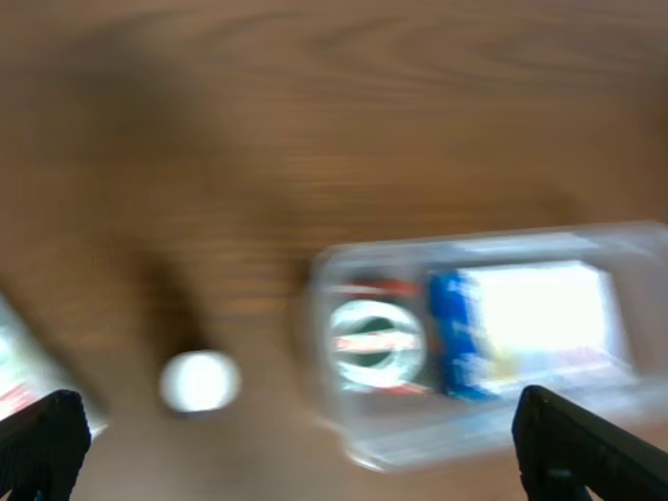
1. Where is the container at (x=408, y=425) relative to my fingertips, in my own frame?
9.8 cm to the right / 22.1 cm down / 20.1 cm forward
